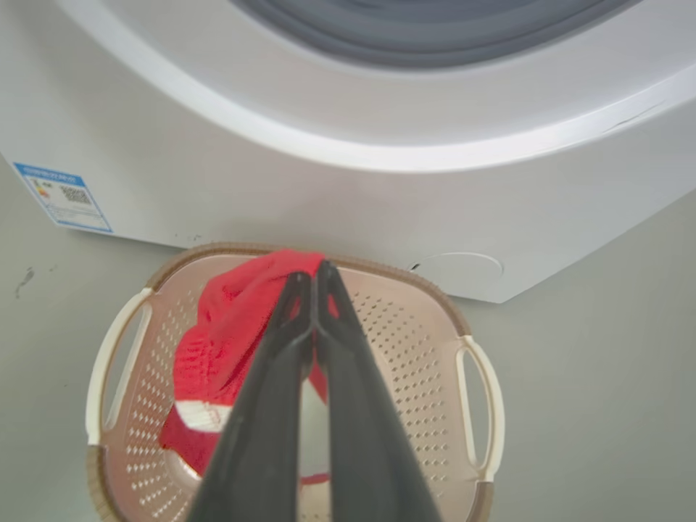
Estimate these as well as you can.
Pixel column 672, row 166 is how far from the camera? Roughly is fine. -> Roughly 11in from the viewpoint.
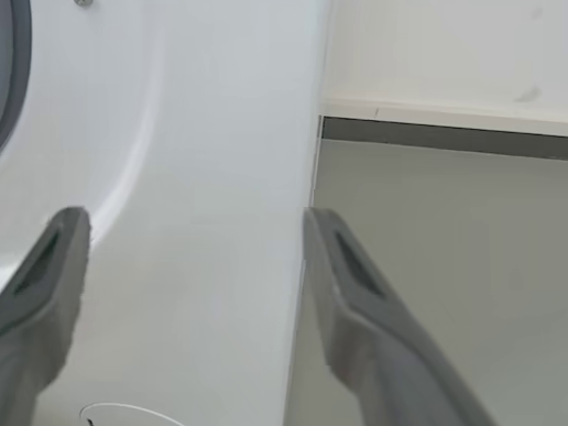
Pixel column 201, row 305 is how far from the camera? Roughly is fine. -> Roughly 12in from the viewpoint.
